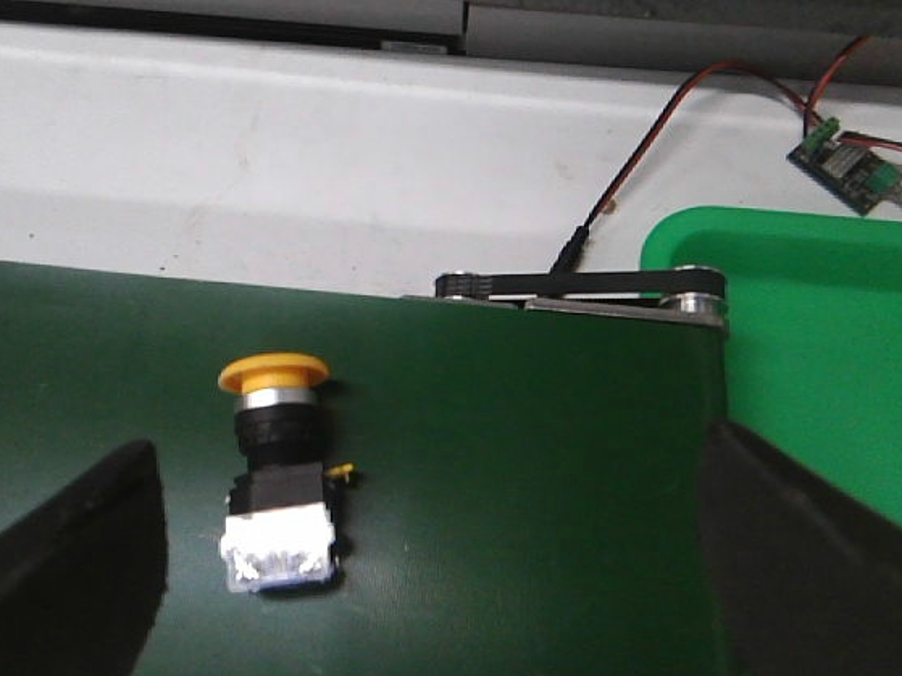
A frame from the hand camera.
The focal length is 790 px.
is the gripper right of the small circuit board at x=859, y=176
A: No
B: Yes
A
Quick one: lateral offset from the jaws to the bright green tray at x=835, y=354?
A: 0.19 metres left
B: 0.19 metres right
B
Along the tool's pointing axis, how far past the tip is the small circuit board?
A: 0.29 metres
B: 0.15 metres
C: 0.56 metres
A
how far forward along the gripper's pointing direction is the bright green tray at x=835, y=354 relative to the finger tips
A: 0.40 metres
B: 0.23 metres
B
